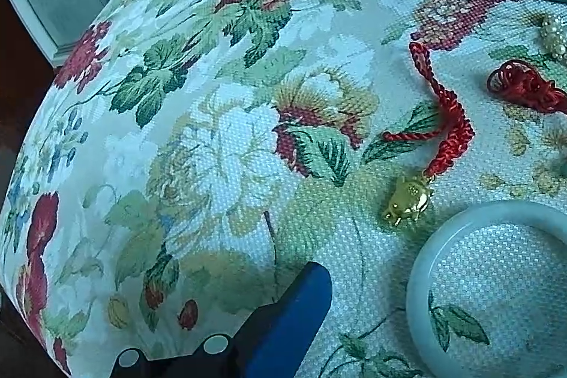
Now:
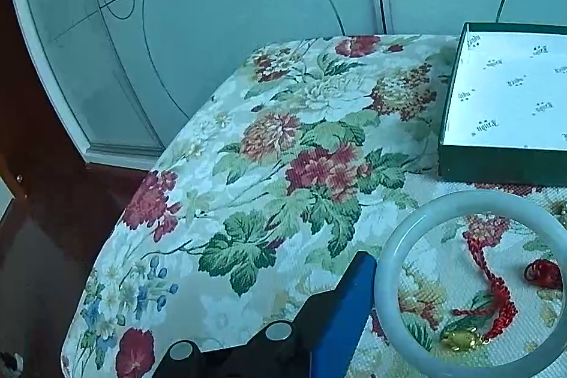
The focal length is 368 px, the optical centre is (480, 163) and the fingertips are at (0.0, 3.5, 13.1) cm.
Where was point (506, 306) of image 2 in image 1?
[459, 125]
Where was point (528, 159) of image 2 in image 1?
out of view
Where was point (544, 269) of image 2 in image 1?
[515, 75]
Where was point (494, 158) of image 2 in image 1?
out of view
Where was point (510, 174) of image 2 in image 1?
out of view
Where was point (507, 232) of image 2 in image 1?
[469, 36]
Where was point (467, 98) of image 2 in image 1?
out of view
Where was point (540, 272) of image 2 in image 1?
[509, 80]
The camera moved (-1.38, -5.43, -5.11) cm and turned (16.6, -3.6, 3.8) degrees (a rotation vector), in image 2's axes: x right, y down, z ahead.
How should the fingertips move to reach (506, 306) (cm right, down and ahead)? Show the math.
In image 1: (459, 125)
Lens distortion: too large to triangulate
Estimated depth: about 19.4 cm
Right of the camera: about 1.5 cm
Down from the camera: about 7.9 cm
Offset = (right, down, depth) - fingertips = (1.5, 7.9, 19.4) - (0.0, 3.5, 13.1) = (1.5, 4.4, 6.3) cm
Between the fingers? no
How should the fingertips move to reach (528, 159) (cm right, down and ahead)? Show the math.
In image 1: out of view, so can't triangulate
Estimated depth: about 24.3 cm
Right of the camera = (x - centre x) * depth / focal length = (528 - 480) * 24.3 / 368 = 3.2 cm
Down from the camera = (y - centre y) * depth / focal length = (159 - 163) * 24.3 / 368 = -0.3 cm
Offset = (right, down, depth) - fingertips = (3.2, -0.3, 24.3) - (0.0, 3.5, 13.1) = (3.2, -3.8, 11.2) cm
Between the fingers? no
